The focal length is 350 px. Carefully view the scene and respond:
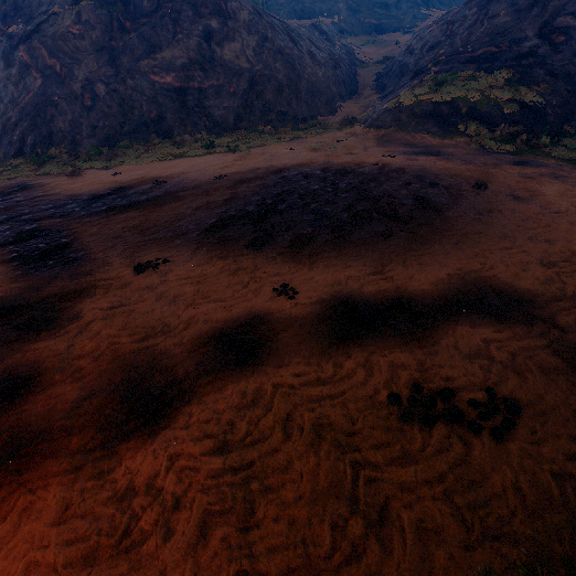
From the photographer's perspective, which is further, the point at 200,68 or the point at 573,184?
the point at 200,68

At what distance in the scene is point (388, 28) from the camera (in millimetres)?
43895

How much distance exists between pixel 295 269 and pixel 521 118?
1574 centimetres

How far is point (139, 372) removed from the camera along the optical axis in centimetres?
548

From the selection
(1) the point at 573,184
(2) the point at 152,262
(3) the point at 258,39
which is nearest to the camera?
(2) the point at 152,262

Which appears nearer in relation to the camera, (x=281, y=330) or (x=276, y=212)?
(x=281, y=330)

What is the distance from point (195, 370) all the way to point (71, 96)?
2592 cm

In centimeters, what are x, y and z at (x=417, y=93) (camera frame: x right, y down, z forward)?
(763, -1148, 1966)

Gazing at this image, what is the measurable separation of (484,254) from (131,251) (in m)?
8.47

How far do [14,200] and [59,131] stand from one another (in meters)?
10.8

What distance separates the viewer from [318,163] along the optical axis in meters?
15.4

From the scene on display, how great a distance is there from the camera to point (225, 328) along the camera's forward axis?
19.6 ft

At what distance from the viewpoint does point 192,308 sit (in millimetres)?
6650

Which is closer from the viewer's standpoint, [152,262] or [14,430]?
[14,430]

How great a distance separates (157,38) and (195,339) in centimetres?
2695

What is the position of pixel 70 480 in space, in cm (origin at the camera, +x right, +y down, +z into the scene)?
(-240, 211, 419)

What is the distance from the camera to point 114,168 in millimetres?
18131

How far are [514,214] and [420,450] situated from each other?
774cm

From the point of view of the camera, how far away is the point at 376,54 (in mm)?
36628

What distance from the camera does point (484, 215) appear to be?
29.8ft

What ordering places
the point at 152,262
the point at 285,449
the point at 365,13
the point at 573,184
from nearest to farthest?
1. the point at 285,449
2. the point at 152,262
3. the point at 573,184
4. the point at 365,13

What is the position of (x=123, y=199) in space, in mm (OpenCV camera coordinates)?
(-6187, -3382, 13357)

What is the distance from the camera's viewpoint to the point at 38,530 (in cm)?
378
